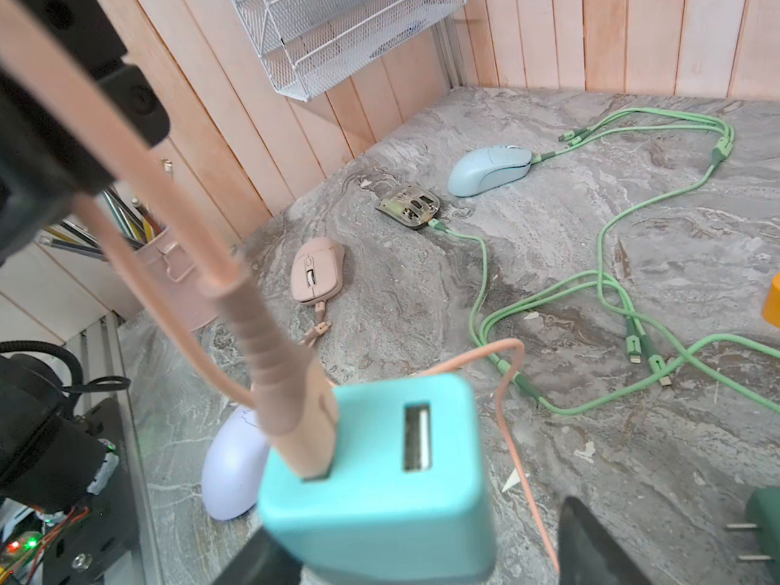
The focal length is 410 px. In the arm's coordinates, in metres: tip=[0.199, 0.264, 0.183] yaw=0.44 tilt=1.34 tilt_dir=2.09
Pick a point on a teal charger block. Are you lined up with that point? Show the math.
Teal charger block: pixel (377, 487)
Going straight down, the gripper lands at: (435, 522)
Offset right in the image ≈ 0.000 m
Offset up in the image ≈ -0.007 m (measured in the arm's xy plane; from this camera angle, the point appears above the landing spot)
Image right, in the arm's axes = (cos(yaw), sin(yaw)) = (cos(0.44), sin(0.44)) = (0.905, 0.426)
Image up, in the arm's axes = (-sin(yaw), cos(yaw)) = (-0.426, 0.905)
Move = offset right · image right + offset up · image up = 0.000 · (0.905, 0.426) + (-0.007) · (-0.426, 0.905) = (0.003, -0.006) m
Target = tip + move = (0.199, 0.264) + (0.003, -0.006) = (0.202, 0.258) m
Length of the move = √(0.003² + (-0.006)²) = 0.007 m
Lined up (within 0.02 m)? 0.007 < 0.02, so yes
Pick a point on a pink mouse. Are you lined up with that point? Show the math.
Pink mouse: pixel (316, 270)
Going straight down, the gripper lands at: (435, 522)
Offset right in the image ≈ -0.191 m
Offset up in the image ≈ 0.331 m
Image right, in the arm's axes = (cos(yaw), sin(yaw)) = (cos(0.44), sin(0.44)) = (0.905, 0.426)
Image up, in the arm's axes = (-sin(yaw), cos(yaw)) = (-0.426, 0.905)
Move = offset right · image right + offset up · image up = -0.191 · (0.905, 0.426) + 0.331 · (-0.426, 0.905) = (-0.314, 0.218) m
Target = tip + move = (0.199, 0.264) + (-0.314, 0.218) = (-0.115, 0.482) m
Length of the move = √((-0.314)² + 0.218²) = 0.382 m
Lined up (within 0.02 m)? 0.382 ≥ 0.02, so no
